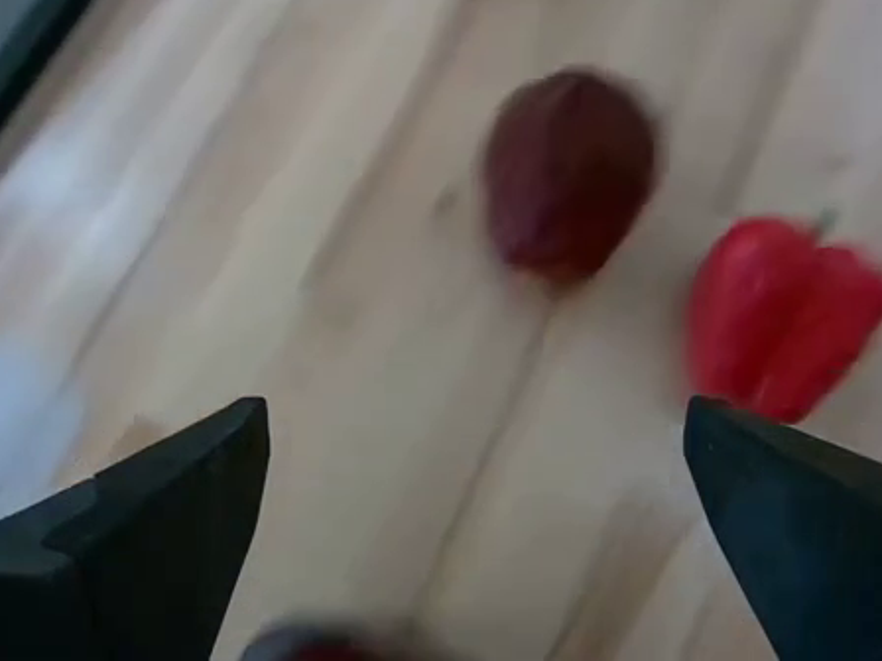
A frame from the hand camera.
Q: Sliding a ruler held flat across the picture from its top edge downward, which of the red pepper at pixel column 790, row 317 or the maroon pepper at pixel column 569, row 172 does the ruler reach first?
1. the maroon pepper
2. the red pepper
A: 1. the maroon pepper
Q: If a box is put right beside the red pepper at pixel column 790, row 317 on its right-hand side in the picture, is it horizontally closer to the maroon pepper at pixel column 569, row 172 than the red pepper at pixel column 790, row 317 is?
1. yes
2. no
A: 2. no
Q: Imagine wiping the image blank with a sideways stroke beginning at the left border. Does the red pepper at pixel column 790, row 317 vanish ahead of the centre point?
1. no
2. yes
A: 1. no
